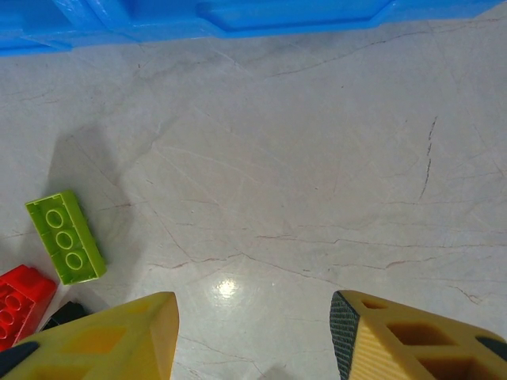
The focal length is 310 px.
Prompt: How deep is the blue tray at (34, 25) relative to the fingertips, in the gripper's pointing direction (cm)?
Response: 8.1

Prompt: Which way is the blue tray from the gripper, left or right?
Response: left

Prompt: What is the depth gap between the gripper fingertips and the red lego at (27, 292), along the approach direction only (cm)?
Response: 9.4

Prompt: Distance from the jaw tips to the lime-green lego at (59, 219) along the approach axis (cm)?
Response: 11.4

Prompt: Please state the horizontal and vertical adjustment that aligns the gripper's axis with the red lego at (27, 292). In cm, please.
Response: left by 15.8, then down by 8.7

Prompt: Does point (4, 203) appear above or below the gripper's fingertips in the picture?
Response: above

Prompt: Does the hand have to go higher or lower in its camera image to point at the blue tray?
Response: up

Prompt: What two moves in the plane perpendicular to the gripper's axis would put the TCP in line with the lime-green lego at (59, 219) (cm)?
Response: left by 13.3, then down by 3.9

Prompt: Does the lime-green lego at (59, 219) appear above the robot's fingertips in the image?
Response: yes

